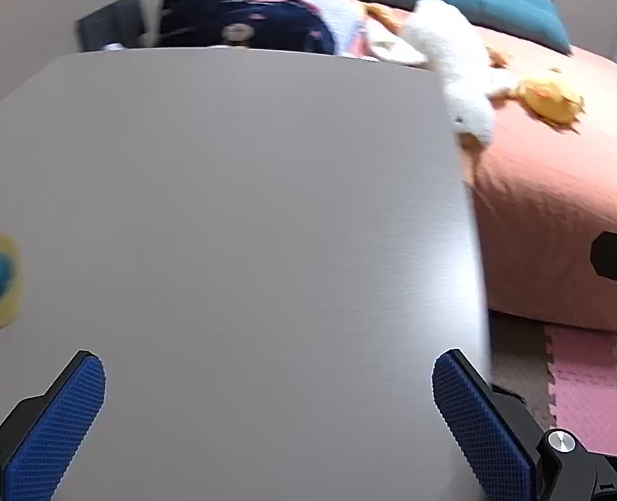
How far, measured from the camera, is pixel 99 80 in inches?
14.68

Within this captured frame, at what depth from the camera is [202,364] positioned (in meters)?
0.17

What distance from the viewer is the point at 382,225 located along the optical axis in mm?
236

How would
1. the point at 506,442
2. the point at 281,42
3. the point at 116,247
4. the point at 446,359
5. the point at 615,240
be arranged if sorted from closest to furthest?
the point at 506,442
the point at 446,359
the point at 615,240
the point at 116,247
the point at 281,42

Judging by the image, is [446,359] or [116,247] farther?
[116,247]

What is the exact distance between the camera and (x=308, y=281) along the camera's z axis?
20.4 cm

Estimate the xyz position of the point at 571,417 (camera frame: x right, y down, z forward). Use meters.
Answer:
(0.733, 0.451, 0.865)

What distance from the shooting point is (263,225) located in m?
0.23

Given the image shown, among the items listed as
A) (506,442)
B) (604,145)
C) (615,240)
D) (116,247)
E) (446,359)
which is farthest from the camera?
(604,145)

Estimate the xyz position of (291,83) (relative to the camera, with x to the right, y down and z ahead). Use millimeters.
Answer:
(-14, -158, 360)

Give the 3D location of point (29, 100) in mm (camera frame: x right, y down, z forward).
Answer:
(-308, -171, 350)

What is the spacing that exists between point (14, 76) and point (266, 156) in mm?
380

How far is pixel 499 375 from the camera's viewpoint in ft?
3.15

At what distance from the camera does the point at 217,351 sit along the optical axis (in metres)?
0.17

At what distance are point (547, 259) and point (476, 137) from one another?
38.0cm

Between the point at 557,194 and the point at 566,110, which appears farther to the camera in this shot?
the point at 566,110

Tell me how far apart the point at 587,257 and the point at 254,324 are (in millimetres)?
993

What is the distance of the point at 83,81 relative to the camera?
1.228 ft

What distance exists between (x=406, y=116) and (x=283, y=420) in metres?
0.27

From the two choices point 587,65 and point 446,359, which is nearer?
point 446,359

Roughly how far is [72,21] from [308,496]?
62.8cm

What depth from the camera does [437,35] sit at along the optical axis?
37.82 inches

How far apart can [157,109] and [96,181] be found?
10.5cm
